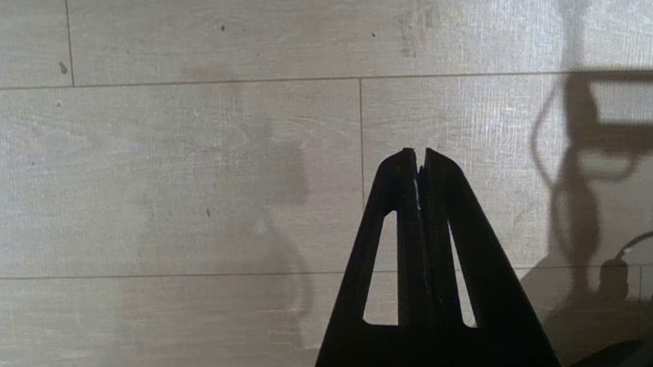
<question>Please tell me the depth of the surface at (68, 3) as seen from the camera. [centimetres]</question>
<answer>The camera is 53.9 centimetres from the surface at (68, 3).</answer>
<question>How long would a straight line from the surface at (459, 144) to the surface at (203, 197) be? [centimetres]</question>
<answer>26.2 centimetres or so.</answer>
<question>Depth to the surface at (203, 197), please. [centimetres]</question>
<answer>Somewhere near 55.0 centimetres.</answer>
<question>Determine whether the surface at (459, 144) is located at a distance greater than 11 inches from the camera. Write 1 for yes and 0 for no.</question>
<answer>1</answer>
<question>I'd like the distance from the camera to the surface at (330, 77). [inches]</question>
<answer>The depth is 20.6 inches.</answer>
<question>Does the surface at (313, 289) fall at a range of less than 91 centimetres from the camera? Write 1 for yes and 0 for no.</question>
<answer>1</answer>
